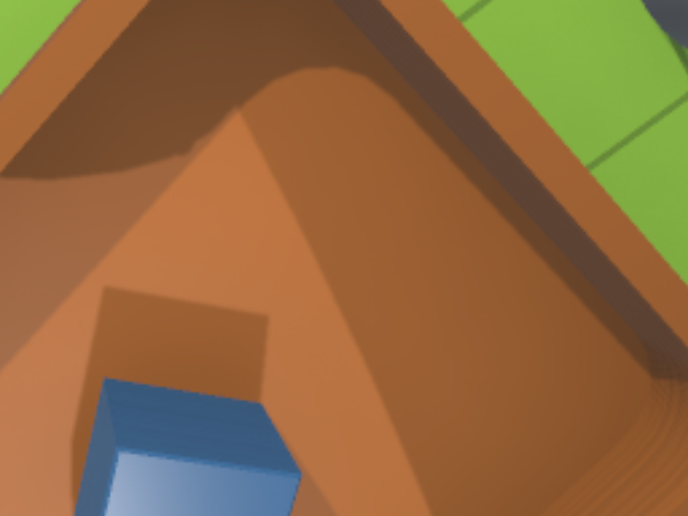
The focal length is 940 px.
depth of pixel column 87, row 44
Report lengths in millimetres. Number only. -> 154
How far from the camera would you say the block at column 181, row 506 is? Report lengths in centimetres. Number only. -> 17.0
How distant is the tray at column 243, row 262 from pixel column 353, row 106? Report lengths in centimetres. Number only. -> 3.8
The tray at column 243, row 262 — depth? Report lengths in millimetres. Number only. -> 199
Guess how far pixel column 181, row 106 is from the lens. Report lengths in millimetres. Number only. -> 187
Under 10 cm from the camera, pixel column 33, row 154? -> nope
